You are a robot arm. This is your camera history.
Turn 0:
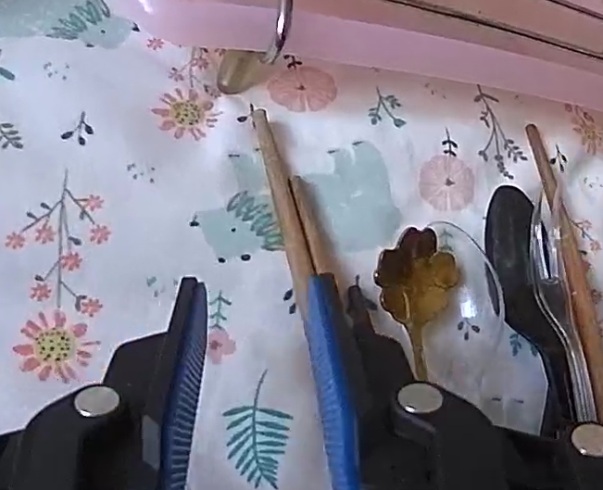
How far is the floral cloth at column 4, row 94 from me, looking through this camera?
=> About 15.8 cm from the camera.
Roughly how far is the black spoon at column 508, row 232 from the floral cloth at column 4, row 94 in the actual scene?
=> About 17.1 cm apart.
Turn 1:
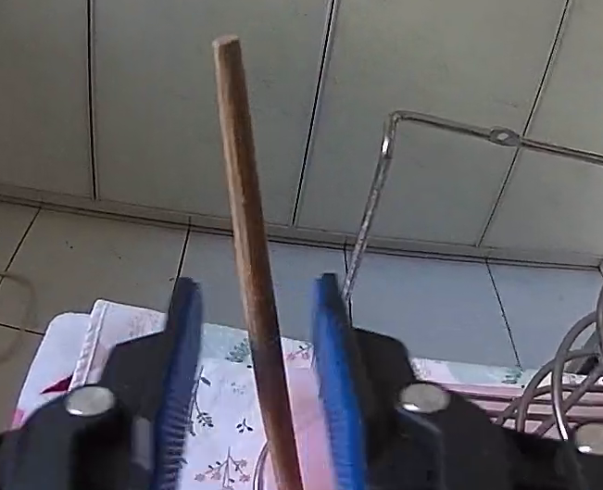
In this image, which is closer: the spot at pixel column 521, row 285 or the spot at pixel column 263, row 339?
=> The spot at pixel column 263, row 339 sits closer.
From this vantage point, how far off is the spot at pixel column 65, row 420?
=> Estimated at 7.2 cm.
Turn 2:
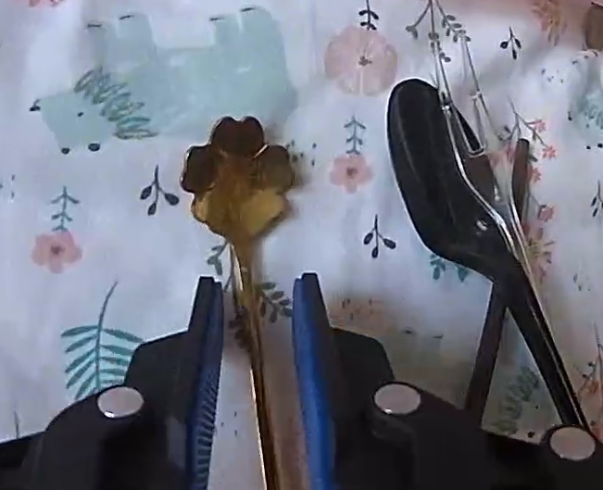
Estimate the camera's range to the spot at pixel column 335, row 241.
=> Somewhere near 14.6 cm.
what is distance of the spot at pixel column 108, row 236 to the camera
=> 12.8 cm from the camera.
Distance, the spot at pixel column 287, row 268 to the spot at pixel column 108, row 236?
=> Straight line: 4.4 cm.
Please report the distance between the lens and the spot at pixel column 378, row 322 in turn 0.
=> 16.9 cm.
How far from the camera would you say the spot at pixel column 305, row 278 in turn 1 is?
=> Close to 113.0 cm.
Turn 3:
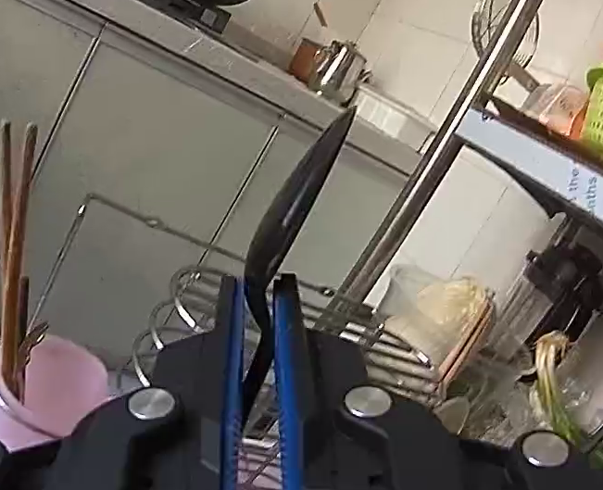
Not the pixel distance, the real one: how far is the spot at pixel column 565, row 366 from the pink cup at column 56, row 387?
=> Straight line: 69.8 cm.
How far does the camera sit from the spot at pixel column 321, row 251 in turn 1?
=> Roughly 117.8 cm.
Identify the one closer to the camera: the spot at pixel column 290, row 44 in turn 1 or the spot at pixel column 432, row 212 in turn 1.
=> It looks like the spot at pixel column 290, row 44 in turn 1 is nearer.
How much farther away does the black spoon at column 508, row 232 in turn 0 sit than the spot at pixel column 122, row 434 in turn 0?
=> Roughly 11.0 cm farther from the camera.
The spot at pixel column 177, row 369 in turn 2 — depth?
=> Roughly 9.1 cm.
